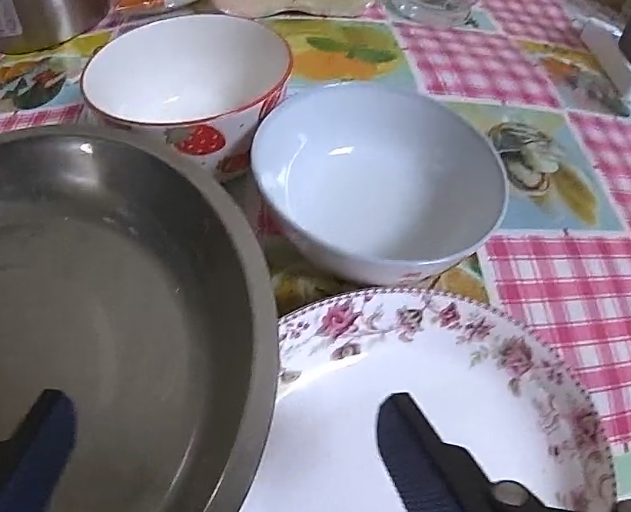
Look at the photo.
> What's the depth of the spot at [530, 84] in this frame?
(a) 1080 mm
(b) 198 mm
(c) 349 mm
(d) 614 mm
(c)
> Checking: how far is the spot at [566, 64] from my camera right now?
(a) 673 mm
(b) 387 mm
(b)
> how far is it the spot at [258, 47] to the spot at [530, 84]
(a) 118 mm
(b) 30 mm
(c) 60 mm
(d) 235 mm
(d)
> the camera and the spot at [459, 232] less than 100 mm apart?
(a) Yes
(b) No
(b)
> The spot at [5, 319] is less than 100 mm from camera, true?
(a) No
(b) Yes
(a)
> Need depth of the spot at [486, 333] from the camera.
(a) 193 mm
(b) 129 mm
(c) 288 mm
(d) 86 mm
(a)
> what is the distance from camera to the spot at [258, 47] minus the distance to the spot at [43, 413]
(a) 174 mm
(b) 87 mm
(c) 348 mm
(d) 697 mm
(a)
